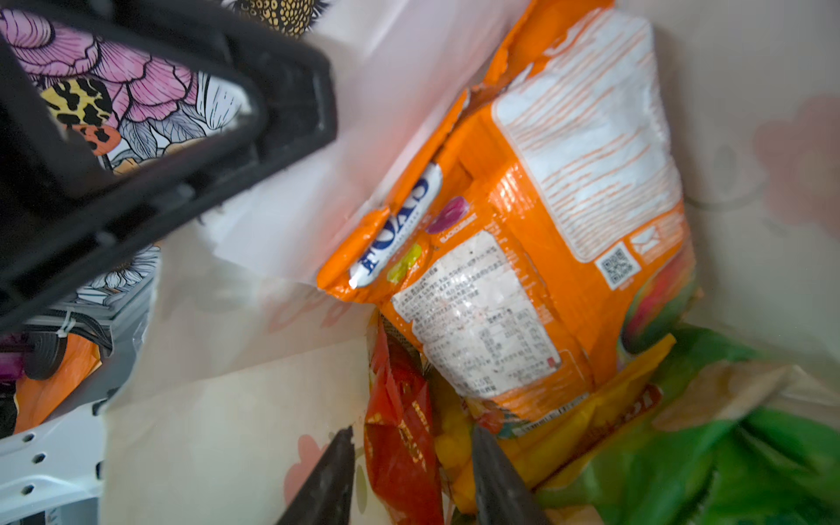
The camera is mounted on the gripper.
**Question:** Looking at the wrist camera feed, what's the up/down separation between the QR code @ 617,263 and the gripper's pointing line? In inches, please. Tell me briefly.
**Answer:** 1.8 inches up in the tool frame.

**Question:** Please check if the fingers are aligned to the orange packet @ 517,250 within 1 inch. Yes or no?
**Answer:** No

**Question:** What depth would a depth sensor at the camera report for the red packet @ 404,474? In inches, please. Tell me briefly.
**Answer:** Approximately 5.4 inches.

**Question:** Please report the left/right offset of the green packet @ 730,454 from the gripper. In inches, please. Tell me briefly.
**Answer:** 4.1 inches right.

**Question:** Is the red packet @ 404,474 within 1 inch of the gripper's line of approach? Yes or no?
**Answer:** No

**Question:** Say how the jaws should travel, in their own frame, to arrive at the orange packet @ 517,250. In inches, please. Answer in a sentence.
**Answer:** It's 1.5 inches right, 2.0 inches up and 1.3 inches forward in the gripper's frame.

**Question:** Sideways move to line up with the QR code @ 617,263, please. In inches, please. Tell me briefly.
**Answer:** Around 2.8 inches right.

